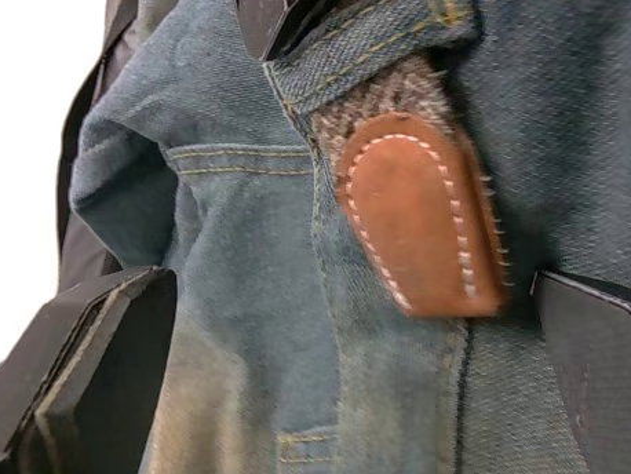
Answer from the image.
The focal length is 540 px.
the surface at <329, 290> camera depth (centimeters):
12.8
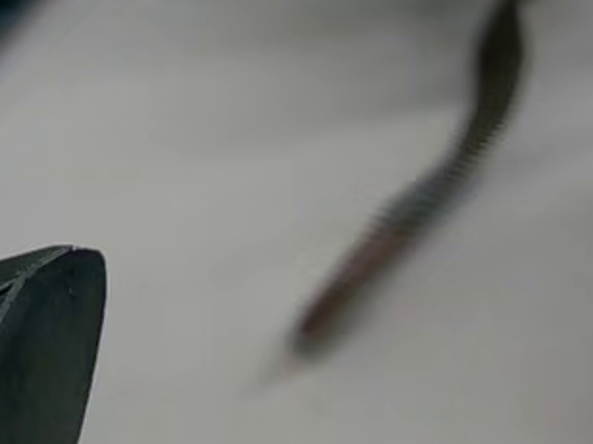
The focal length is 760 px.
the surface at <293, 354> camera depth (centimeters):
19.4
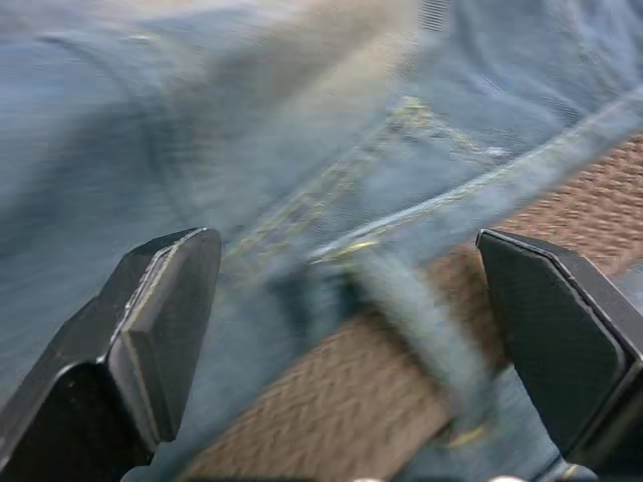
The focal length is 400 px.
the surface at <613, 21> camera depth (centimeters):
16.7
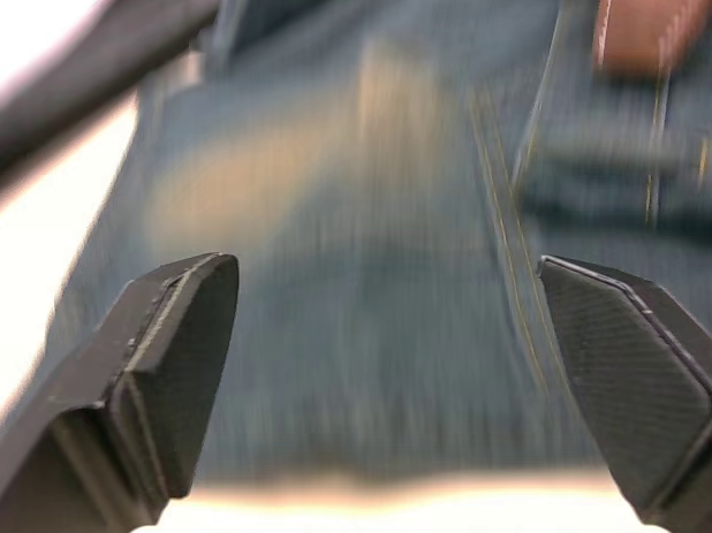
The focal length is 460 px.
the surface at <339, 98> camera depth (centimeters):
25.4
